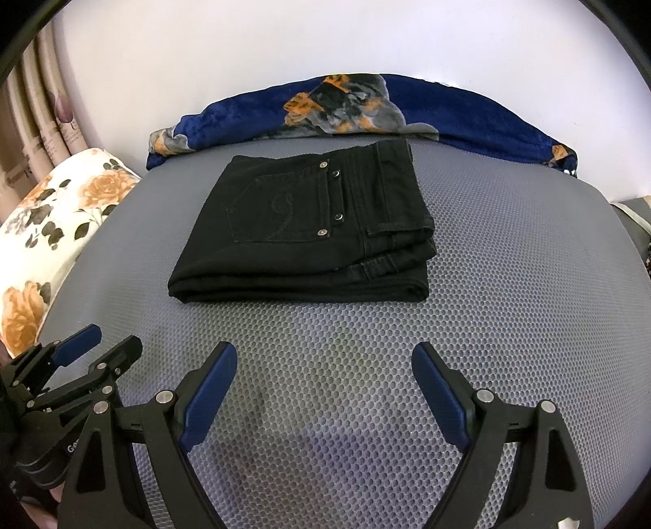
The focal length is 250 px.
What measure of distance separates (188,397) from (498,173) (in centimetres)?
46.9

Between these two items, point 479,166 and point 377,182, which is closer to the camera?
point 377,182

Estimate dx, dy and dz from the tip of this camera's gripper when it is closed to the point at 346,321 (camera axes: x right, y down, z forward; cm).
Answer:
(1.8, 0.1, 8.0)

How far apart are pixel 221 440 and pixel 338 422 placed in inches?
3.76

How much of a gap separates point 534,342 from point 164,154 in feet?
2.577

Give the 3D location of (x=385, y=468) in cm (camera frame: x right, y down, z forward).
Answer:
(4.4, 13.5, 13.5)

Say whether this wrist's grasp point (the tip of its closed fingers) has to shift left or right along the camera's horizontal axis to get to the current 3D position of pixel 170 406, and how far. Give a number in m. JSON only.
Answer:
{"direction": "left", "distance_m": 0.052}

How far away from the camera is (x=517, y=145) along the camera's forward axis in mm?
320

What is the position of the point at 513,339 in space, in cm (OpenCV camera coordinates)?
(16.7, 5.6, 17.0)

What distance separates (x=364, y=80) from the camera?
0.344 m

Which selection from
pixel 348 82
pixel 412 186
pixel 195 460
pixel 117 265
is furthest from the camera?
pixel 348 82

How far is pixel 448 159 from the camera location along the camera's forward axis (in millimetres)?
346

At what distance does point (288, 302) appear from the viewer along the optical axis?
0.741 ft

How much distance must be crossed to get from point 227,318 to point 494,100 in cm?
60.7

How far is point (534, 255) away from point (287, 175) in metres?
0.317

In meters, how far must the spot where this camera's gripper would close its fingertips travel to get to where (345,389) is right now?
0.068

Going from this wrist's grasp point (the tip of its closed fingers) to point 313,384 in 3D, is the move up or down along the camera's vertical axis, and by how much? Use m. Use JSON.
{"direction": "down", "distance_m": 0.046}

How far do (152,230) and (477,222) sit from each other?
0.465 meters

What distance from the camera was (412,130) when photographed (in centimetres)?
37.3

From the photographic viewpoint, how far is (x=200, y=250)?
9.86 inches

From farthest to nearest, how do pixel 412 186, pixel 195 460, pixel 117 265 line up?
pixel 117 265 > pixel 412 186 > pixel 195 460

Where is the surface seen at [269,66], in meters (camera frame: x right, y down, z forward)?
(-0.119, -0.459, 0.394)

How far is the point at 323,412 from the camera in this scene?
0.167m

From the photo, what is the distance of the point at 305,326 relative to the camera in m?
0.212

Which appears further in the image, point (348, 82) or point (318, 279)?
point (348, 82)

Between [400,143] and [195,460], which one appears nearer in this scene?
[195,460]

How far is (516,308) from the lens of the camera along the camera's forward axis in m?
0.185
